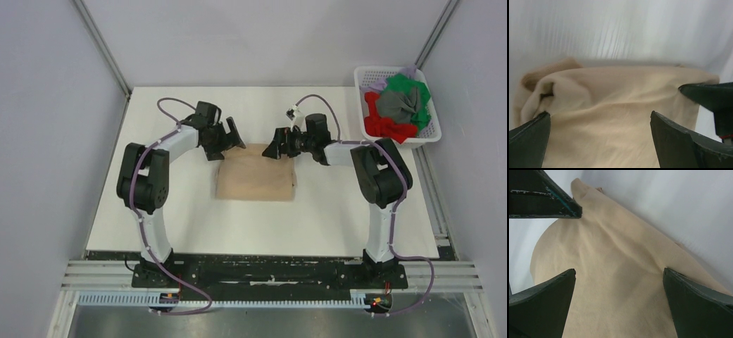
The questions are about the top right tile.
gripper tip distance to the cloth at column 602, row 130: 1.4 in
